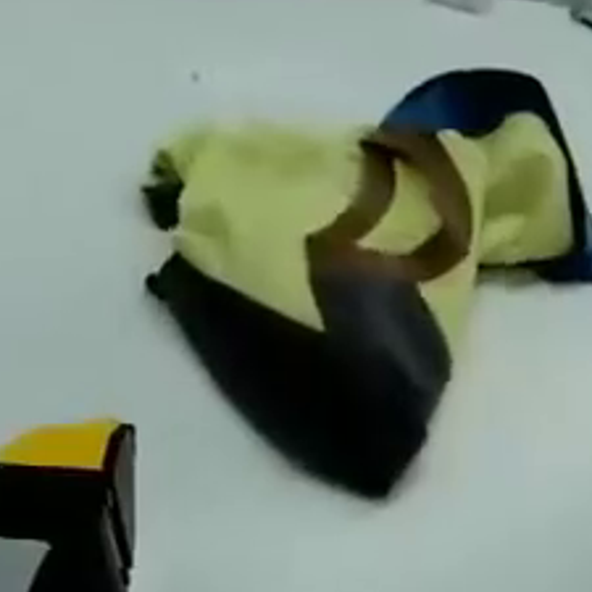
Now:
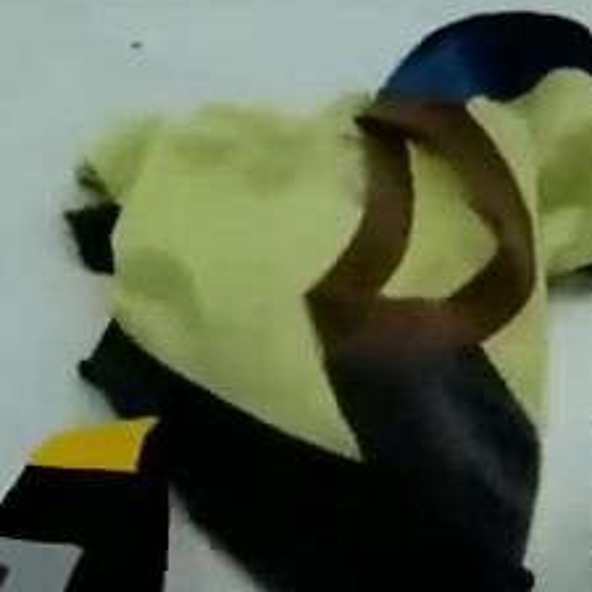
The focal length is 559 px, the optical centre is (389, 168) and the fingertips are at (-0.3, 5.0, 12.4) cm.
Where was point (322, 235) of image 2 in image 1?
[321, 209]
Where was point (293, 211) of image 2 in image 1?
[302, 194]
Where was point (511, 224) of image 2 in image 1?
[454, 213]
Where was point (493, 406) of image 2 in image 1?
[418, 321]
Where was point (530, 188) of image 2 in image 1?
[477, 193]
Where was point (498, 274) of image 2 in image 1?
[439, 245]
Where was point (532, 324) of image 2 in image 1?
[460, 281]
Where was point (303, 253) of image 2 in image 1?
[307, 217]
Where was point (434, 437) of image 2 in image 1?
[372, 325]
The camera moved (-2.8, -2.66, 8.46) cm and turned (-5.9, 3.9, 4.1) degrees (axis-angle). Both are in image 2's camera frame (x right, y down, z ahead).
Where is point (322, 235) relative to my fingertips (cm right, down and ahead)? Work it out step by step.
Match in image 1: (321, 209)
Lens distortion: small
Corrected for the turn = (321, 209) rotated by (5.9, -3.9, -4.1) degrees = (283, 158)
Shift in y = 158 - 235 = -77 px
Pixels from centre = 158 - 168 = -10 px
Depth = (focal length * move down - pixels from centre * move ahead) / shift = (559 * (-2.66) - (-10) * 8.46) / (-77) = (-1486.94 - (-84.6)) / (-77) = -1402.34 / (-77) = 18.2 cm
Right of the camera = (x - centre x) * depth / focal length = (322 - 389) * 18.2 / 559 = -2.2 cm
Down from the camera = (y - centre y) * depth / focal length = (235 - 168) * 18.2 / 559 = 2.2 cm
Offset = (right, down, depth) - fingertips = (-2.2, 2.2, 18.2) - (-0.3, 5.0, 12.4) = (-1.9, -2.8, 5.8) cm
Between the fingers? no
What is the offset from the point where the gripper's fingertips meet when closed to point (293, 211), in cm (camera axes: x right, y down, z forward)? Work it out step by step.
Match in image 1: (302, 194)
Lens distortion: small
Corrected for the turn = (302, 194) rotated by (5.9, -3.9, -4.1) degrees = (263, 144)
Shift in y = 144 - 211 = -67 px
Pixels from centre = 144 - 168 = -24 px
Depth = (focal length * move down - pixels from centre * move ahead) / shift = (559 * (-2.66) - (-24) * 8.46) / (-67) = (-1486.94 - (-203.04)) / (-67) = -1283.9 / (-67) = 19.2 cm
Right of the camera = (x - centre x) * depth / focal length = (293 - 389) * 19.2 / 559 = -3.3 cm
Down from the camera = (y - centre y) * depth / focal length = (211 - 168) * 19.2 / 559 = 1.5 cm
Offset = (right, down, depth) - fingertips = (-3.3, 1.5, 19.2) - (-0.3, 5.0, 12.4) = (-3.0, -3.5, 6.8) cm
Between the fingers? no
